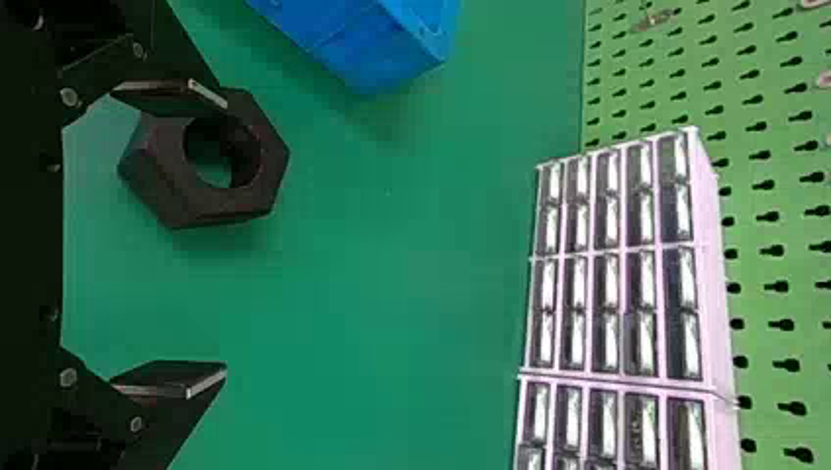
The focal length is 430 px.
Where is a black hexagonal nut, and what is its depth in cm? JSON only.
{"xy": [189, 202], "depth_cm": 24.6}
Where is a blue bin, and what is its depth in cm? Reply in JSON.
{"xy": [379, 42], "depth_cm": 35.3}
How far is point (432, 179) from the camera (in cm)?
49.3
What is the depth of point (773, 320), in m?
0.54
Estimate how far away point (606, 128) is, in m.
0.81
